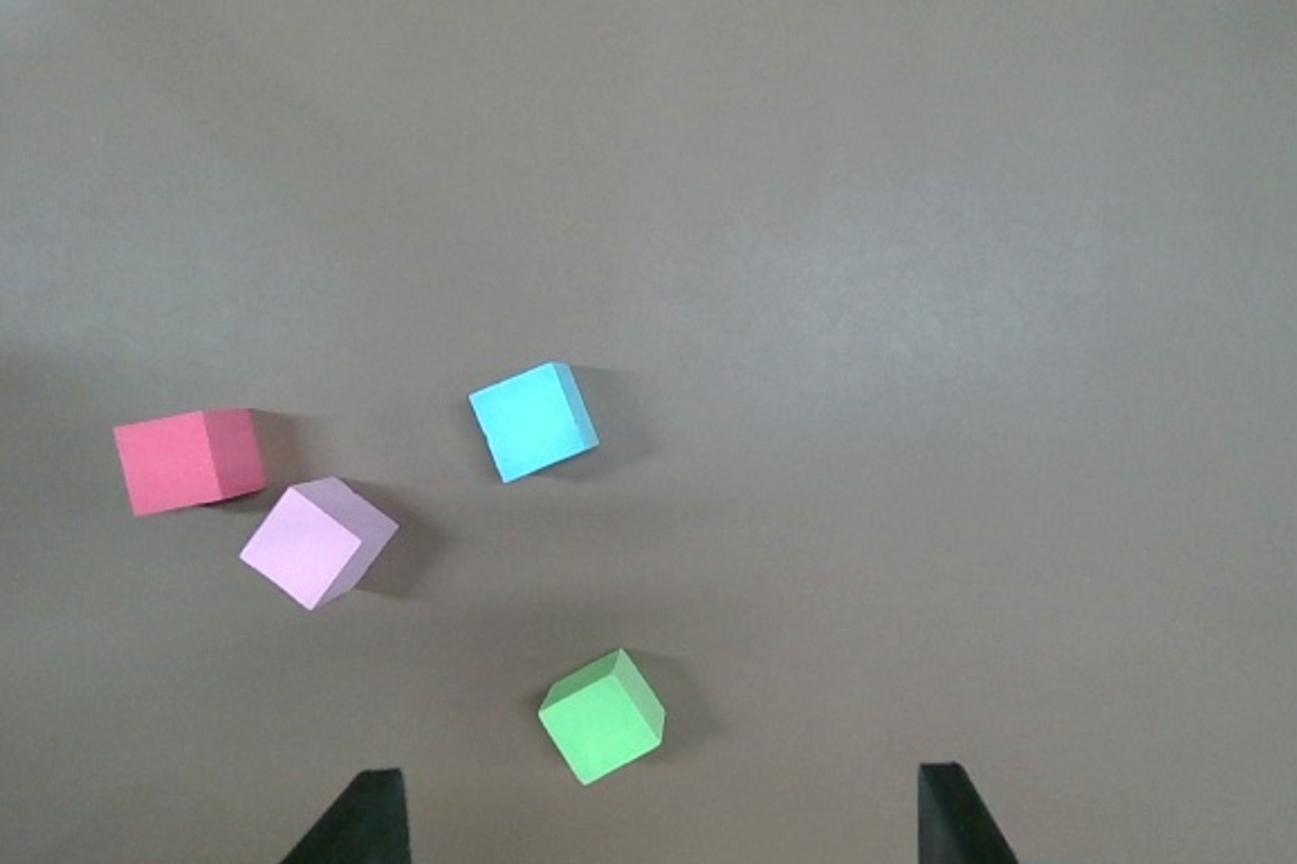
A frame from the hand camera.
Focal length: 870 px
Interpolating halfway from the pink block at (322, 535) toward the green block at (600, 714), is the new point to the left or right of where you started?
right
Suppose someone rolled the green block at (600, 714) directly at the pink block at (322, 535). Would it head toward the left or right of the photo?
left
